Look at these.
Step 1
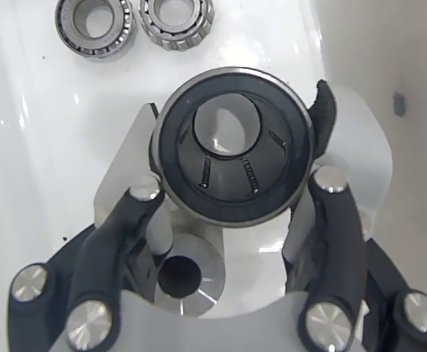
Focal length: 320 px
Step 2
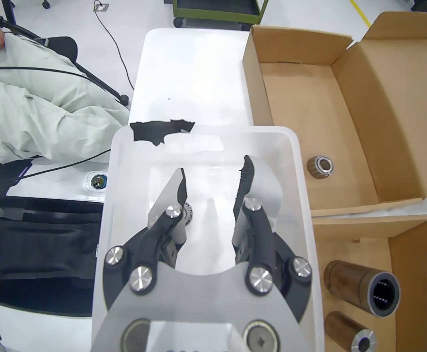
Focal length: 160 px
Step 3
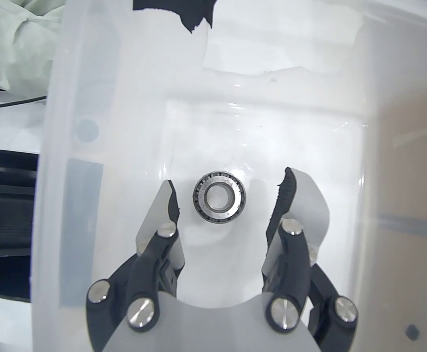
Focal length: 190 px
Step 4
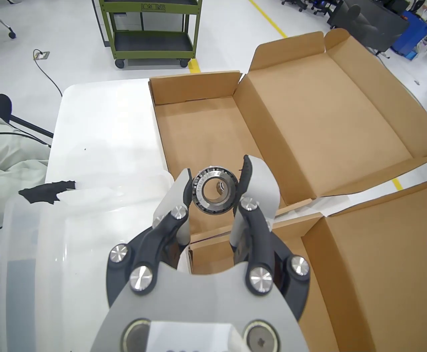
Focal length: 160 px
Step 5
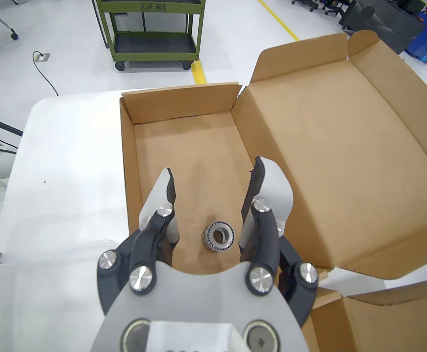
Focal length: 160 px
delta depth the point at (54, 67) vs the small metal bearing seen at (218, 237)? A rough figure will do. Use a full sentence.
How much farther the point at (54, 67) is than the small metal bearing seen at (218, 237) from the camera: 907 millimeters.

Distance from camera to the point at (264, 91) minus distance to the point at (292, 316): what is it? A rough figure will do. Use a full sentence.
How much farther the point at (264, 91) is than the point at (292, 316) from the camera: 223 millimeters.

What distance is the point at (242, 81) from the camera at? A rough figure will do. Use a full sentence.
From where the picture was taken, the point at (242, 81) is about 1222 millimeters away.

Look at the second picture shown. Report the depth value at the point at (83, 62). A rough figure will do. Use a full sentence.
From where the picture was taken, the point at (83, 62) is about 1010 millimeters away.

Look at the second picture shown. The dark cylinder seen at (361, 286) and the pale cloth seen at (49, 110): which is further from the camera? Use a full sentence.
Of the dark cylinder seen at (361, 286) and the pale cloth seen at (49, 110), the one with the larger depth is the pale cloth.

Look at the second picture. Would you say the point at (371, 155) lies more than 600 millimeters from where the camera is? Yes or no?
no

